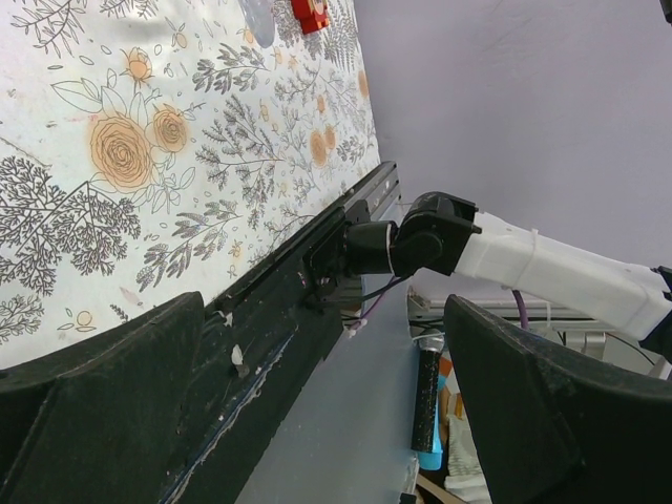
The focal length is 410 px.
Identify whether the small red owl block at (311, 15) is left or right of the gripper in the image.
Pretty sure it's left.
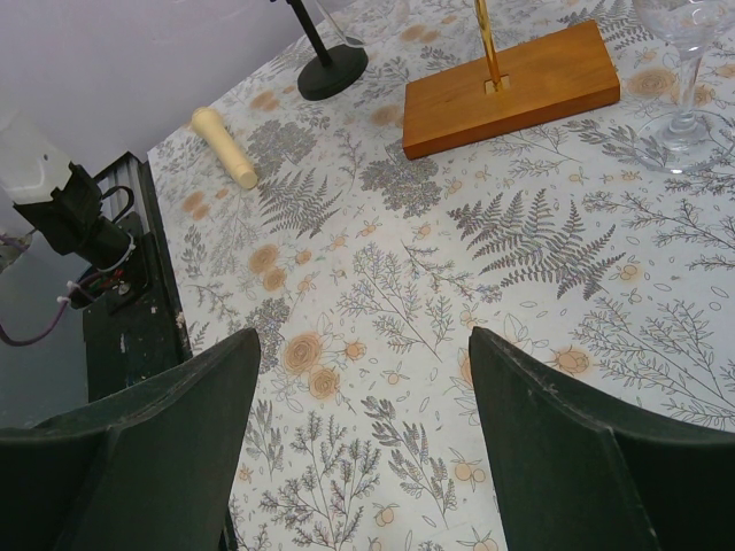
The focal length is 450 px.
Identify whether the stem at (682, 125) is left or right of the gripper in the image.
Pretty sure it's right.
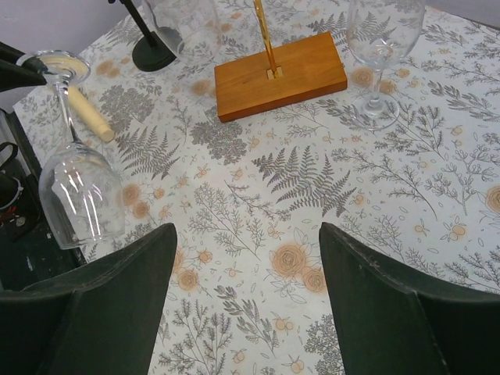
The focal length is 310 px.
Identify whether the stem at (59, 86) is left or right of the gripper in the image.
Pretty sure it's left.
